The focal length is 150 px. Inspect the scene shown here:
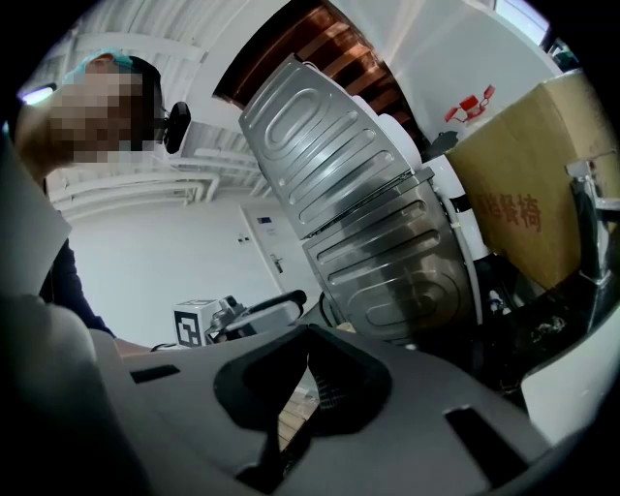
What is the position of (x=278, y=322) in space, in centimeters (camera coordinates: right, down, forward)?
(-3.8, 8.6, 16.2)

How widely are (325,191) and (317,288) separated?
2.327m

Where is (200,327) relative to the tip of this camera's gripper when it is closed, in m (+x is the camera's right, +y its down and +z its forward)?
(-0.136, 0.047, 0.043)

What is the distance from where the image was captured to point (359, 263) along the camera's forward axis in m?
0.488

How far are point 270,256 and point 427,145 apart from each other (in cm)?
275.0

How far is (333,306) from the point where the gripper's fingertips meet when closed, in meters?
0.542

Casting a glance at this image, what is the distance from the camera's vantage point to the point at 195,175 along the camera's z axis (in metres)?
1.310

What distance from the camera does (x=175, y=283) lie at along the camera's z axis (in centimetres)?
118.4

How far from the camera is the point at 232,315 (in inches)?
7.85

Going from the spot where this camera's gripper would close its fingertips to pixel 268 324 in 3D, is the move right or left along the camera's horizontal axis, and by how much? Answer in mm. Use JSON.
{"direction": "left", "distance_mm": 43}

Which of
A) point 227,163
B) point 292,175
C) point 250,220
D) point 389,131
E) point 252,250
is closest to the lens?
point 389,131

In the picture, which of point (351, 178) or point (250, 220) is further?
point (250, 220)

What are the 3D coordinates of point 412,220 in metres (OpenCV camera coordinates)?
(0.294, -0.087, 0.370)

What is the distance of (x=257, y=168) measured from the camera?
1842mm

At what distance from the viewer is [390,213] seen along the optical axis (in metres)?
0.396

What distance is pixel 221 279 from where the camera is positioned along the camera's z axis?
5.123 ft

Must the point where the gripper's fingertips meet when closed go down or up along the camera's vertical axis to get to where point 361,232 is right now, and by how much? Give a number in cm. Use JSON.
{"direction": "up", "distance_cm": 10.9}

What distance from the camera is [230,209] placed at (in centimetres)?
201.9

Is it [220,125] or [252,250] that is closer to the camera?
[220,125]

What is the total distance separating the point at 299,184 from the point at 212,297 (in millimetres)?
1566

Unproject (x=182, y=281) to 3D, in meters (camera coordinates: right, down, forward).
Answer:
(-1.352, 0.329, 1.241)

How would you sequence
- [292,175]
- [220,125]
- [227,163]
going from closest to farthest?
[292,175] → [220,125] → [227,163]

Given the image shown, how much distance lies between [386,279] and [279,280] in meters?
1.877

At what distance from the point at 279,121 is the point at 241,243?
5.710 feet

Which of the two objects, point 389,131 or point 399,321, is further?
point 399,321

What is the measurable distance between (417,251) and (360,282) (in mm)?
215

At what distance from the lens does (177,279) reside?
121.2 cm
